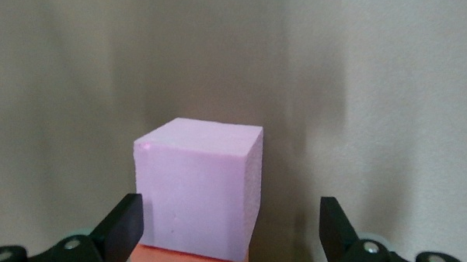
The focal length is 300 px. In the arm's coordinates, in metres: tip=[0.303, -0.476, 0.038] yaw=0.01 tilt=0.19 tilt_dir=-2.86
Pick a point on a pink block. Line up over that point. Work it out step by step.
Pink block: at (197, 200)
Spot straight below the gripper: (232, 212)
Error right in the image ≈ -0.015 m
Error up in the image ≈ 0.012 m
Image right, in the arm's axes = (cos(yaw), sin(yaw)) = (cos(0.01), sin(0.01)) = (1.000, 0.010)
Image up, in the arm's axes = (-sin(yaw), cos(yaw)) = (-0.010, 1.000)
Move = error right * image right + error up * image up = -0.015 * (1.000, 0.010) + 0.012 * (-0.010, 1.000) = (-0.015, 0.012) m
New position = tip + move = (0.303, -0.476) + (-0.015, 0.012) = (0.288, -0.464) m
Distance to move = sqrt((-0.015)^2 + 0.012^2) = 0.019 m
Lined up before the move (within 0.02 m)? 0.019 < 0.02, so yes
